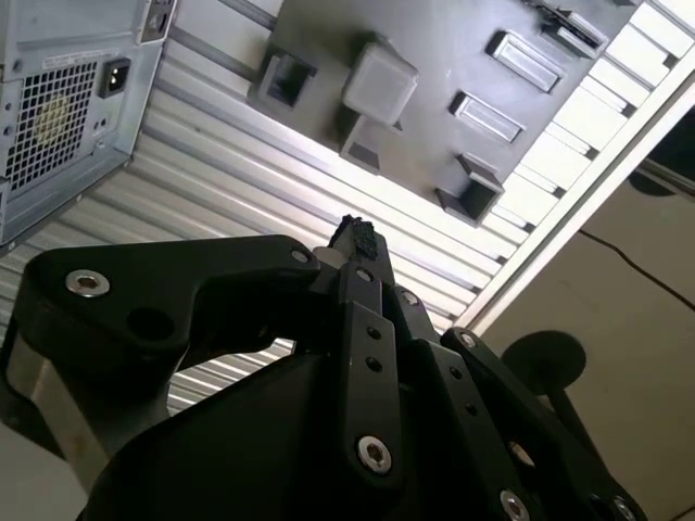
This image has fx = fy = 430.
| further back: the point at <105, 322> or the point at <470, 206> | The point at <470, 206>. |
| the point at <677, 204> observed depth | 124.7 centimetres. |
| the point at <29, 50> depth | 17.4 centimetres. |
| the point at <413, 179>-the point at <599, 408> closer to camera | The point at <413, 179>. |
